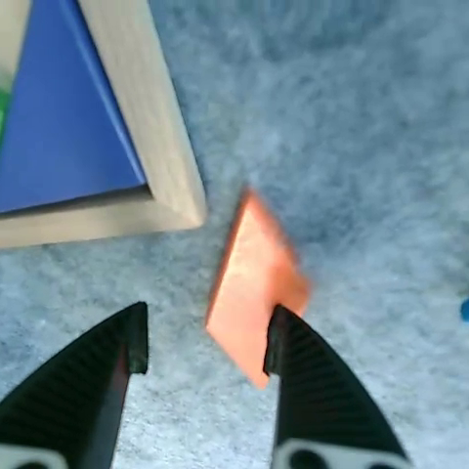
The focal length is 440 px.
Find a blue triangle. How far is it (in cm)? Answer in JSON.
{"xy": [65, 118], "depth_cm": 9.7}
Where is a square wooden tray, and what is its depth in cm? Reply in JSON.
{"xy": [149, 118], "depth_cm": 9.4}
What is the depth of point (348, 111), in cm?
9.2
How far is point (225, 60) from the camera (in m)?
0.091
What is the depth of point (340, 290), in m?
0.121
